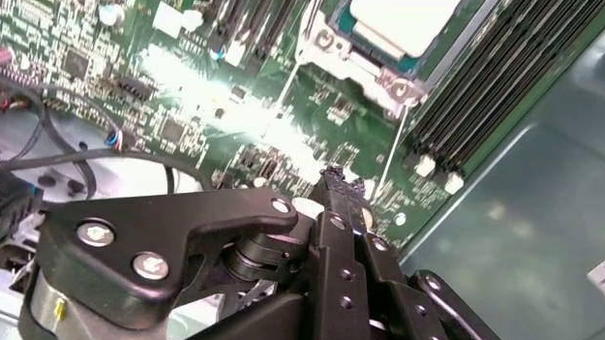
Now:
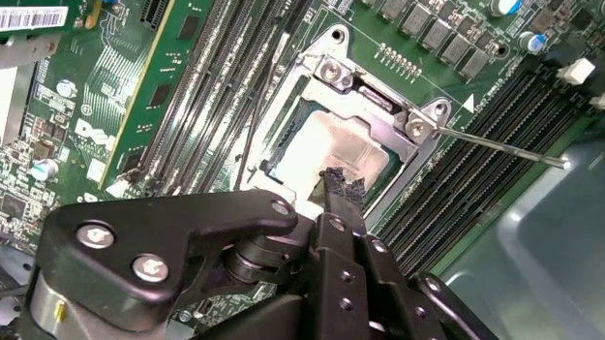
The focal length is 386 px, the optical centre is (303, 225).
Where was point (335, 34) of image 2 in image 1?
out of view
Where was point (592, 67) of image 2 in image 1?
out of view
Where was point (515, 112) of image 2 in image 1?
out of view
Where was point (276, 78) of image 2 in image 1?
out of view
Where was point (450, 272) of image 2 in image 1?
[519, 129]
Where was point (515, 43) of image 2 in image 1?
out of view
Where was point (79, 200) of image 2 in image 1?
[144, 54]
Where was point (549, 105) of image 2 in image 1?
out of view
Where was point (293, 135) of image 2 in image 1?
out of view
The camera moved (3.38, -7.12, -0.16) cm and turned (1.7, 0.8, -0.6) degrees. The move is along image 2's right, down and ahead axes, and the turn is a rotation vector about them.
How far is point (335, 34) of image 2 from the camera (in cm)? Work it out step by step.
Match in image 1: out of view, so can't triangulate
Depth by eye ≈ 16.0 cm
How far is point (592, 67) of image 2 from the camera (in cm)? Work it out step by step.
Match in image 1: out of view, so can't triangulate
Depth by eye ≈ 14.5 cm
